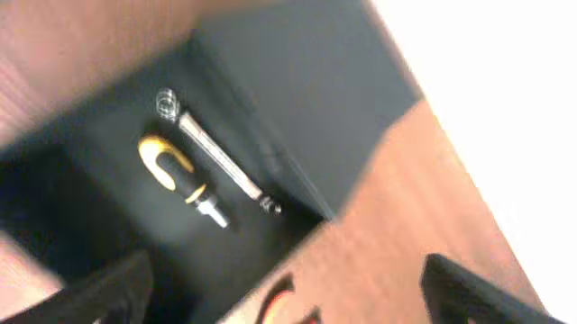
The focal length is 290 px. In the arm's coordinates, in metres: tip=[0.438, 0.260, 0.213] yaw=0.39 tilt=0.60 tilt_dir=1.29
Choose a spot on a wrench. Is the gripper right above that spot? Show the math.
Wrench: at (221, 162)
Where the gripper would land: (204, 203)
Error right in the picture ~ 0.017 m
Error up in the picture ~ 0.039 m
Picture right, in the arm's axes = (cos(yaw), sin(yaw)) = (cos(0.39), sin(0.39)) = (0.925, 0.380)
Picture up, in the arm's axes = (-sin(yaw), cos(yaw)) = (-0.380, 0.925)
Move = error right * picture right + error up * picture up = 0.017 * (0.925, 0.380) + 0.039 * (-0.380, 0.925) = (0.001, 0.043) m
Goal = tip + move = (0.438, 0.260) + (0.001, 0.043) = (0.439, 0.303) m
Length of the move = sqrt(0.001**2 + 0.043**2) = 0.043 m
Lined up (within 0.02 m)? 0.043 >= 0.02, so no
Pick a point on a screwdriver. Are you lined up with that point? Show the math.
Screwdriver: at (176, 178)
Where the gripper would land: (204, 203)
Error right in the picture ~ -0.026 m
Error up in the picture ~ 0.024 m
Picture right, in the arm's axes = (cos(yaw), sin(yaw)) = (cos(0.39), sin(0.39)) = (0.925, 0.380)
Picture up, in the arm's axes = (-sin(yaw), cos(yaw)) = (-0.380, 0.925)
Move = error right * picture right + error up * picture up = -0.026 * (0.925, 0.380) + 0.024 * (-0.380, 0.925) = (-0.033, 0.012) m
Goal = tip + move = (0.438, 0.260) + (-0.033, 0.012) = (0.405, 0.272) m
Length of the move = sqrt((-0.033)**2 + 0.012**2) = 0.035 m
Lined up (within 0.02 m)? 0.035 >= 0.02, so no
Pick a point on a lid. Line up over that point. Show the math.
Lid: at (297, 99)
Where the gripper would land: (204, 203)
Error right in the picture ~ 0.078 m
Error up in the picture ~ 0.099 m
Picture right, in the arm's axes = (cos(yaw), sin(yaw)) = (cos(0.39), sin(0.39)) = (0.925, 0.380)
Picture up, in the arm's axes = (-sin(yaw), cos(yaw)) = (-0.380, 0.925)
Move = error right * picture right + error up * picture up = 0.078 * (0.925, 0.380) + 0.099 * (-0.380, 0.925) = (0.035, 0.121) m
Goal = tip + move = (0.438, 0.260) + (0.035, 0.121) = (0.473, 0.381) m
Length of the move = sqrt(0.035**2 + 0.121**2) = 0.126 m
Lined up before moving (within 0.02 m)? 0.126 >= 0.02, so no
